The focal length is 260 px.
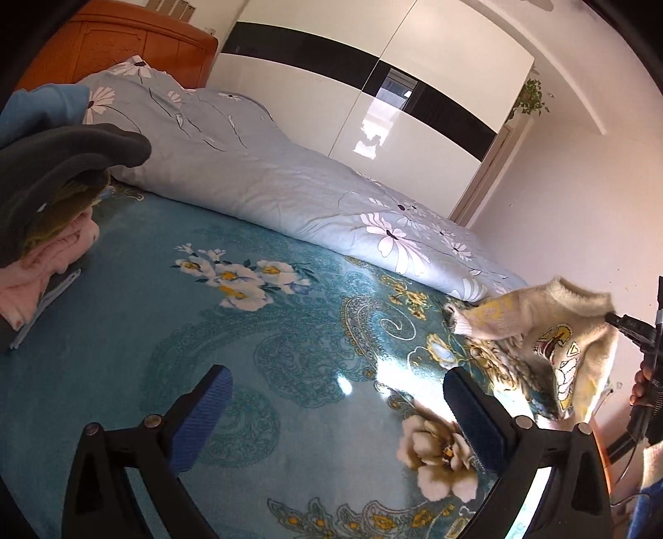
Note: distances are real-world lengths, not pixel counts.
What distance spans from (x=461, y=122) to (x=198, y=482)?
2079 mm

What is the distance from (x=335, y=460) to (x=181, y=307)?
0.259 metres

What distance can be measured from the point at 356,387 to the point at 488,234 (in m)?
3.151

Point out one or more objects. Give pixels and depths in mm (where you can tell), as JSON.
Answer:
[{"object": "hanger", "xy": [46, 305]}, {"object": "bed", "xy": [137, 332], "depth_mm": 227}, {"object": "rolled quilt", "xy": [265, 178], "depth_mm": 600}]

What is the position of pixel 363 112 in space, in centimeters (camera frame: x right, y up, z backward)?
(18.3, 117.7, -136.9)

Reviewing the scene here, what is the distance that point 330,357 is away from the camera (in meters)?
0.327

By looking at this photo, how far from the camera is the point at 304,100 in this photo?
1.309 meters

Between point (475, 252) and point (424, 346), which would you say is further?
point (475, 252)

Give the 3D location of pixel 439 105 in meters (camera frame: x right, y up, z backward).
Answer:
(0.712, 1.279, -1.290)

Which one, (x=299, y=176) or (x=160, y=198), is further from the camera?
(x=299, y=176)

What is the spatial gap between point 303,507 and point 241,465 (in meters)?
0.067

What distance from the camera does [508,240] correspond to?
7.693 ft

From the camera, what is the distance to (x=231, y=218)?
0.499 m

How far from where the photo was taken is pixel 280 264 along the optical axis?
0.445 metres

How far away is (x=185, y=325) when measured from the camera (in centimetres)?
27.0

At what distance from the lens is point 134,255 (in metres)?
0.304

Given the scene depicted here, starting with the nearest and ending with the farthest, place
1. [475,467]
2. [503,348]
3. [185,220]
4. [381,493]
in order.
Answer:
1. [381,493]
2. [475,467]
3. [185,220]
4. [503,348]

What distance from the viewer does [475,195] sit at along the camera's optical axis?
300.8 centimetres
